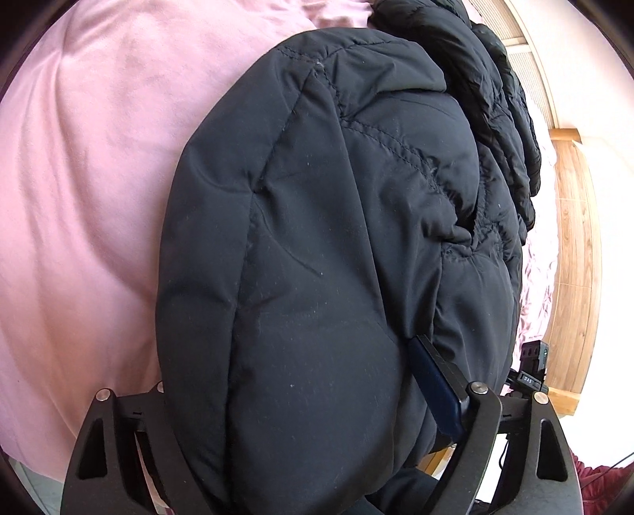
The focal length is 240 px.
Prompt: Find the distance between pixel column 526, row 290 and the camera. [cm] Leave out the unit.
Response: 64.9

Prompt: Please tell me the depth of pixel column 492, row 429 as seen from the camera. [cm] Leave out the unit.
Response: 5.0

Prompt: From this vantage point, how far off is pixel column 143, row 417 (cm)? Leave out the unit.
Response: 5.1

